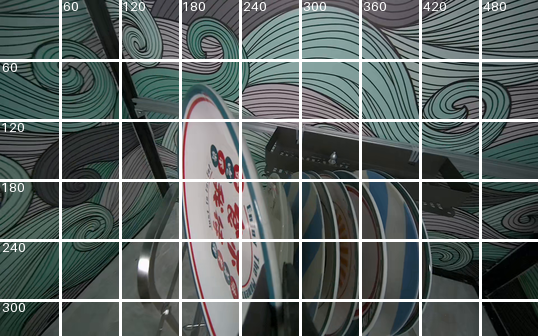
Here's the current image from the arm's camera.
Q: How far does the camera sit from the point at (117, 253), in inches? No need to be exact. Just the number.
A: 26
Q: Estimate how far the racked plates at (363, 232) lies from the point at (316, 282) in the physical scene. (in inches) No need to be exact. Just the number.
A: 3
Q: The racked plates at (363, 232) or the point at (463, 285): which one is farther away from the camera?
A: point at (463, 285)
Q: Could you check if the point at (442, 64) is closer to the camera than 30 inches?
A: Yes
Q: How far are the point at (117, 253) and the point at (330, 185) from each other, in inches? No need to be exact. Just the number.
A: 32
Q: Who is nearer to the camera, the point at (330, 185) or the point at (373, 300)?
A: point at (373, 300)
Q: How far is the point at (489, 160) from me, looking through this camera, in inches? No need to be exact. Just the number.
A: 17
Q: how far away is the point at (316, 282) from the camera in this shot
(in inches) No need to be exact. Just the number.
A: 7
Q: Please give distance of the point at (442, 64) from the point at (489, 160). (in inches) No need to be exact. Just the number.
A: 9
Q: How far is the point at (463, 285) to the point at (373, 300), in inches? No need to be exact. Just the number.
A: 27
